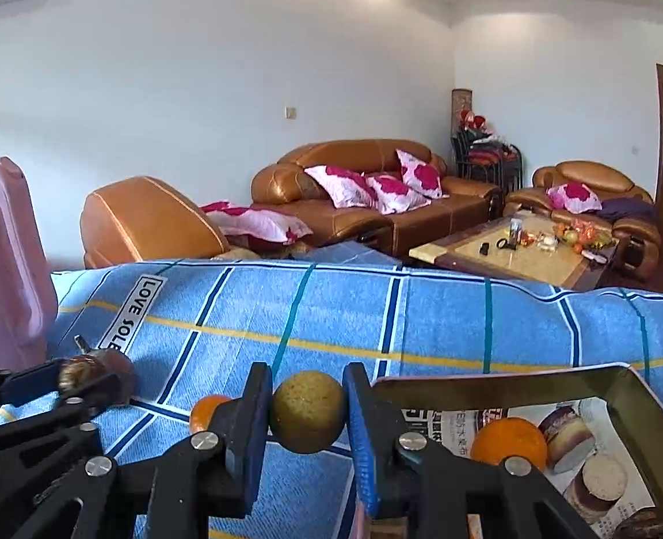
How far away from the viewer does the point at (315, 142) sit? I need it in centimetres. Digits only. 271.7
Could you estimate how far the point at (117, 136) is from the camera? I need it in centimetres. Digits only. 173.1
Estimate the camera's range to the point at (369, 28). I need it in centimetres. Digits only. 278.1
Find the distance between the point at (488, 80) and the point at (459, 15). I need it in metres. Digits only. 1.000
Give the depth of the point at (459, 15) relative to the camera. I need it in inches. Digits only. 136.1
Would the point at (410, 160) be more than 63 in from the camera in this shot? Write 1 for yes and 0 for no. 1
